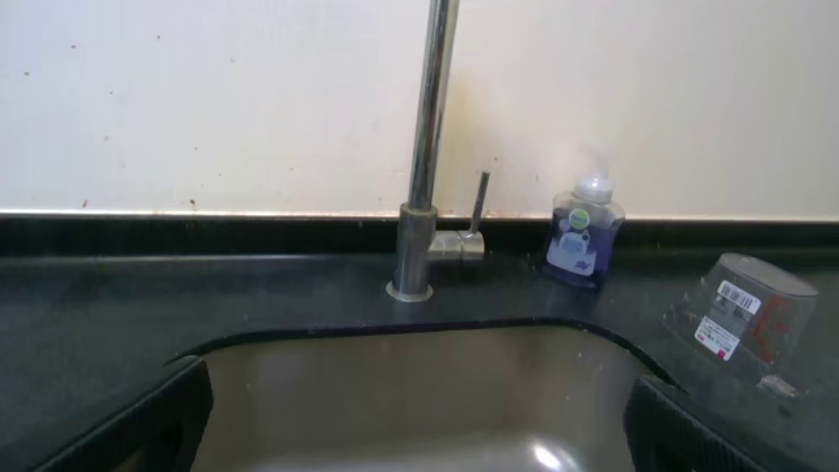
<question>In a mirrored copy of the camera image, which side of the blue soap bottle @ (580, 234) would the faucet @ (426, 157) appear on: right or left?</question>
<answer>right</answer>
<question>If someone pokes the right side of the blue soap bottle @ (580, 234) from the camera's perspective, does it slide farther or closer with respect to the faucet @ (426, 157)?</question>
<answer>closer</answer>
